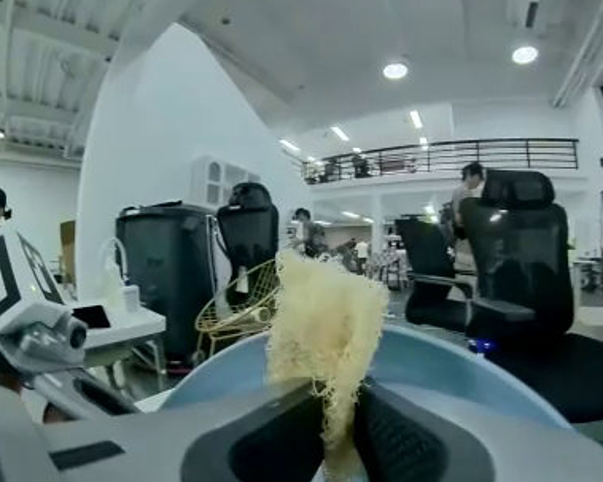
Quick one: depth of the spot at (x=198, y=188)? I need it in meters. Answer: Somewhere near 2.793 m.
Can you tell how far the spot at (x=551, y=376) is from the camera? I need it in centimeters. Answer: I'd say 34.7 cm.
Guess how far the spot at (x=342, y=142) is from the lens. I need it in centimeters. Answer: About 642.9 cm from the camera.
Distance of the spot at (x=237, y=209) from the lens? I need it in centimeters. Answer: 138.7 cm.
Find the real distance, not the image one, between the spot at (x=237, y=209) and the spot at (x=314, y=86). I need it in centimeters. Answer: They're about 580.3 cm apart.
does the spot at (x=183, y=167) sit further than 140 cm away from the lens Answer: yes
